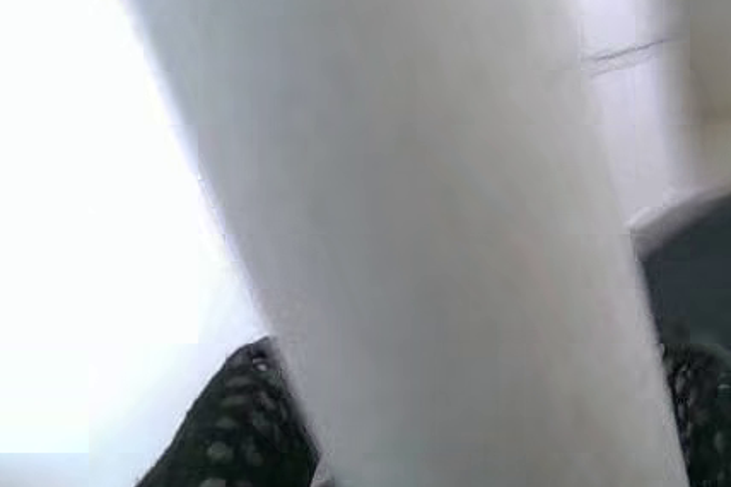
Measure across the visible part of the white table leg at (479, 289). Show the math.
Real size ≈ 3.1 cm
Endpoints: (289, 371), (624, 227)
Apparent size = √((624 − 289)² + (371 − 227)²) = 365 px
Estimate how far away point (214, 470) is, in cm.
6.3
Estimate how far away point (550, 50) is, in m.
0.05
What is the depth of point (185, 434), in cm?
6.7
